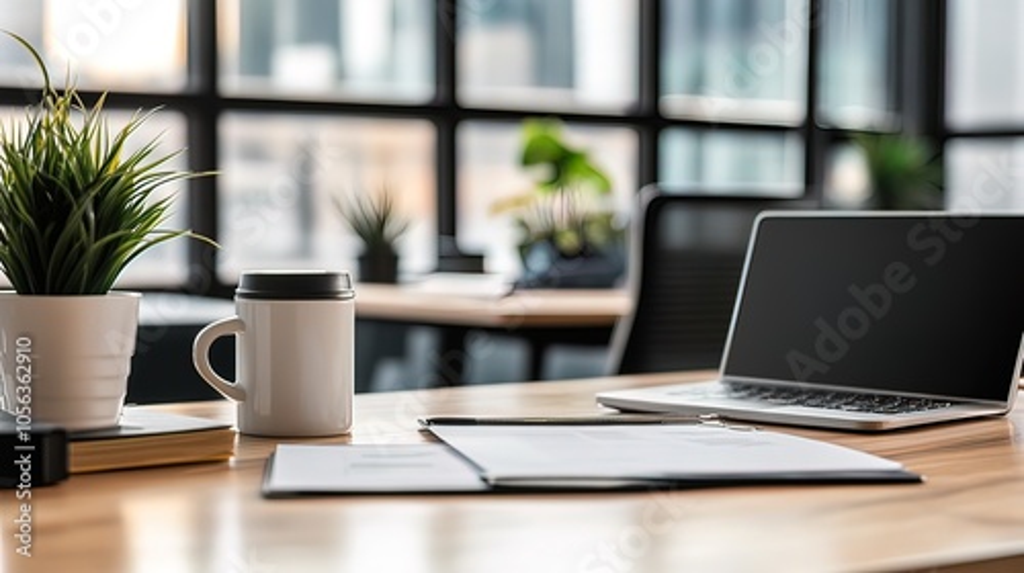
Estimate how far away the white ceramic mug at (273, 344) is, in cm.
109.9
